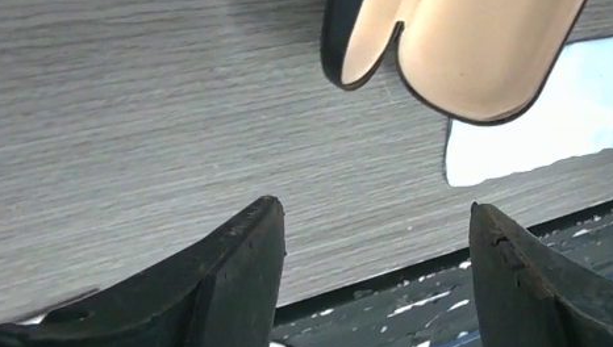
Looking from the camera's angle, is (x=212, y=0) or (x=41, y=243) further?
(x=41, y=243)

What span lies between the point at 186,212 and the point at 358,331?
0.407 feet

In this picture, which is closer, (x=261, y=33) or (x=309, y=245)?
(x=261, y=33)

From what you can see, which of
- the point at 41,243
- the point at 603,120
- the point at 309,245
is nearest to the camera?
the point at 41,243

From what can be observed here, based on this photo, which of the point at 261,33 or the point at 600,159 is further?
the point at 600,159

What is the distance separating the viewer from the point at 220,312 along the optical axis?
0.309ft

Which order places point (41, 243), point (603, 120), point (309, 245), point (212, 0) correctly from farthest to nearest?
point (603, 120) → point (309, 245) → point (41, 243) → point (212, 0)

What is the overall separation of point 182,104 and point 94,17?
41 mm

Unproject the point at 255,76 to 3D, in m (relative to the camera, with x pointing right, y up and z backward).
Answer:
(-0.018, 0.036, -0.216)

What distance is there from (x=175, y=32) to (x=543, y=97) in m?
0.178

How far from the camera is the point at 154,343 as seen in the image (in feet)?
0.227

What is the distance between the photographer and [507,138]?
0.902 feet

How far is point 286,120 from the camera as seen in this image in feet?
0.752

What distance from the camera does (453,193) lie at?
0.282 meters

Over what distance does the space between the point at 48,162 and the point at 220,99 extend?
61 millimetres

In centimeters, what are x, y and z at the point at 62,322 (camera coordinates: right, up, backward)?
(-3.0, -1.8, -7.6)

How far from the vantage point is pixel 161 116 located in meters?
0.211

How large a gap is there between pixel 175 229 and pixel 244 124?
0.051m

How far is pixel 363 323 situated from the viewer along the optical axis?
304mm

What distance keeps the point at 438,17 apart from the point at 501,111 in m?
0.045

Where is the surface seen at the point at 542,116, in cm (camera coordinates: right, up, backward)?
(12.0, 2.9, -27.6)

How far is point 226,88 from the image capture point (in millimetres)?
214

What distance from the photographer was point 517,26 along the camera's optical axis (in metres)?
0.207
